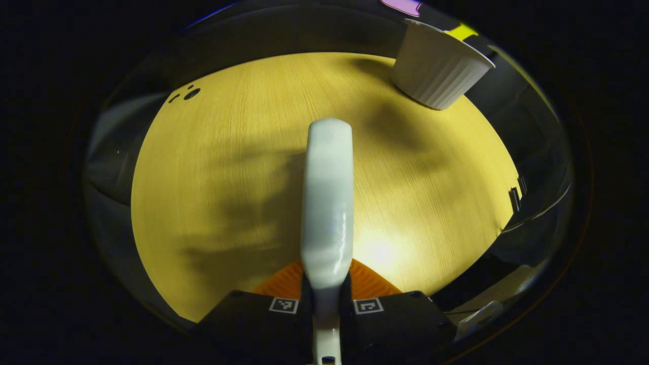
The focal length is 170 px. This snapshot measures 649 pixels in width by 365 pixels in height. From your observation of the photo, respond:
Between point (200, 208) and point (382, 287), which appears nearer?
point (382, 287)

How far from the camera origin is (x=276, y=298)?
0.07 meters

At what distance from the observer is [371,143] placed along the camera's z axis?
0.21m

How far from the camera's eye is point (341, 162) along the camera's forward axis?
0.358ft

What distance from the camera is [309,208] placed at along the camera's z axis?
10.2 cm

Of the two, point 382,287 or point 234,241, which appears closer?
point 382,287

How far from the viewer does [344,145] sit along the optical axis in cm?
11.5

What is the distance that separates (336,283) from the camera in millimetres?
88

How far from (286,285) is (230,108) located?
0.926 feet

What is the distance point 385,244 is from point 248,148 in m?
0.22

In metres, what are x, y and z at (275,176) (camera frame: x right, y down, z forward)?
(-0.058, -0.010, 0.188)

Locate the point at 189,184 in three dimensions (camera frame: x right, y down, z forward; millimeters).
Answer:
(-199, 1, 178)

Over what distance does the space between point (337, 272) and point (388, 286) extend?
37mm

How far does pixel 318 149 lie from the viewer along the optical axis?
4.36 inches

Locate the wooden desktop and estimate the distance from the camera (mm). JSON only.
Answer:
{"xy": [213, 167], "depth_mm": 186}

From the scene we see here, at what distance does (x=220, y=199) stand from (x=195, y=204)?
46 mm

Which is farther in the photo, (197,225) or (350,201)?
(197,225)

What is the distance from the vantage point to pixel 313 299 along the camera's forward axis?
0.283 feet
